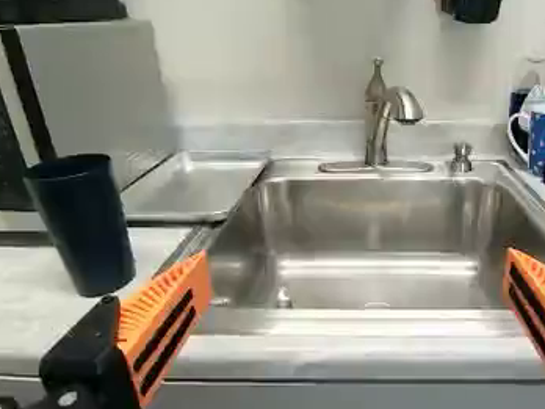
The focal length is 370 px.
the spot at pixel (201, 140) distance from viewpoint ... 0.981 meters.
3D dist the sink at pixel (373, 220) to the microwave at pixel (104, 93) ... 0.569 meters.
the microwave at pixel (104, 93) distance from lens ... 0.712 meters.
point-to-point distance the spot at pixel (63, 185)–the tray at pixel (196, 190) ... 0.349 meters.
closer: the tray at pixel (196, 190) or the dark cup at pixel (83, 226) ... The dark cup.
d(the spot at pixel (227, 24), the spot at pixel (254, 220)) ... 0.452 meters.
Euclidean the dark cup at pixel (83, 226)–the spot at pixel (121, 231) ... 0.043 meters.
